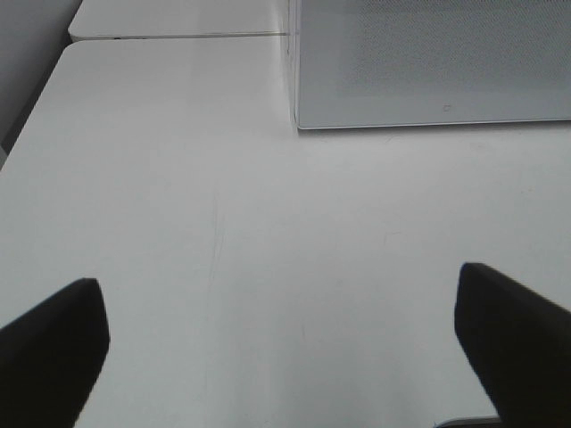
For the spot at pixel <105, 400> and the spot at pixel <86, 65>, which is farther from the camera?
spot at pixel <86, 65>
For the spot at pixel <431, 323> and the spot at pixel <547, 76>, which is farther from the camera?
spot at pixel <547, 76>
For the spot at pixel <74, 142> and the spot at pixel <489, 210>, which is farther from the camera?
spot at pixel <74, 142>
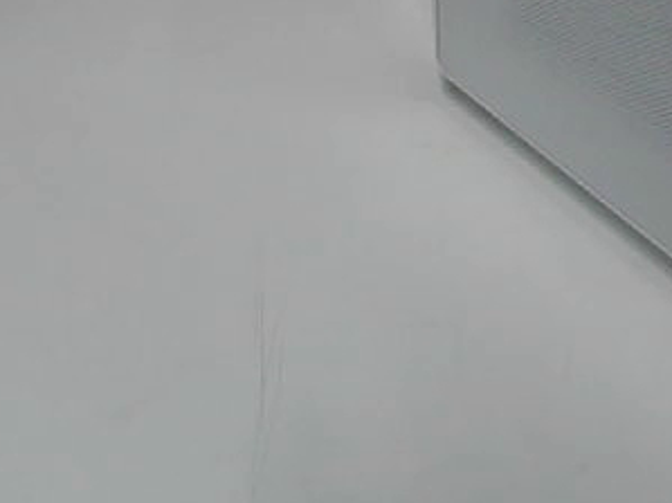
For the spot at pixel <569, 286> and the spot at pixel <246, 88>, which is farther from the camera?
spot at pixel <246, 88>
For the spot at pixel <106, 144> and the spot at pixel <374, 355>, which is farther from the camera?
spot at pixel <106, 144>
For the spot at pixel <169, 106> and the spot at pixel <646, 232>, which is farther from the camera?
spot at pixel <169, 106>
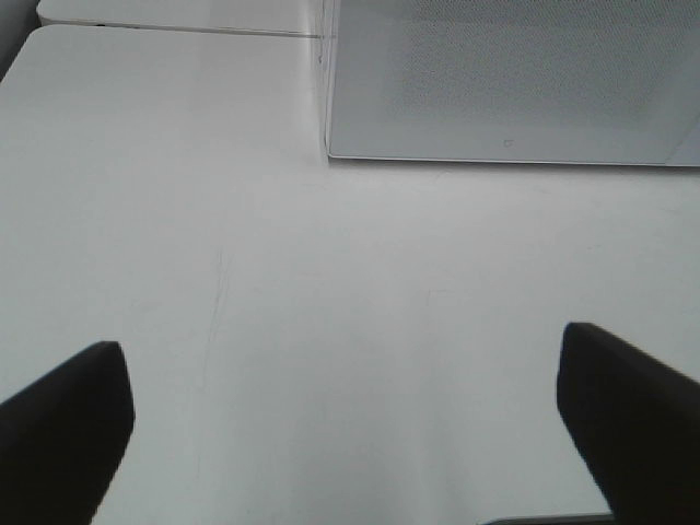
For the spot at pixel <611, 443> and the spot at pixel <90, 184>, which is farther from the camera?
spot at pixel <90, 184>
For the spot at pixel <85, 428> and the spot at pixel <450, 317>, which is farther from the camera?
spot at pixel <450, 317>
